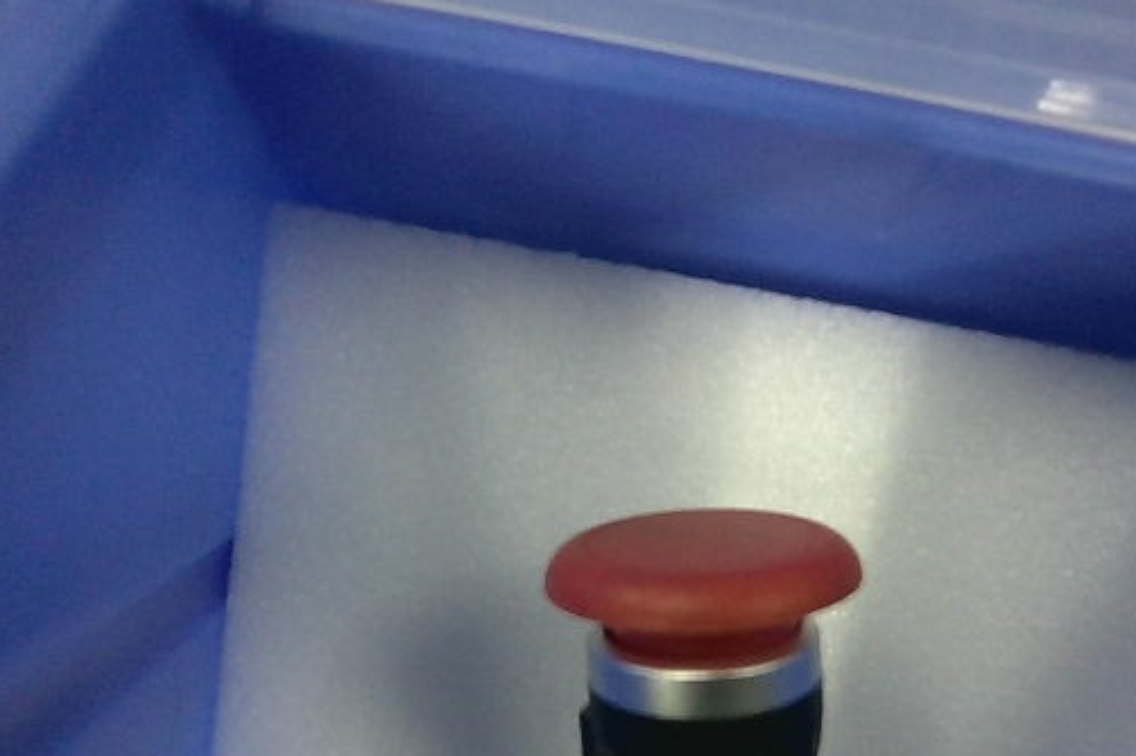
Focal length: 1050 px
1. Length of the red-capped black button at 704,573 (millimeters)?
The estimated length of the red-capped black button at 704,573 is 40 mm.
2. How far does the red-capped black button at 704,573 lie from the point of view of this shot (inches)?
Looking through the camera, the red-capped black button at 704,573 is about 5.1 in away.
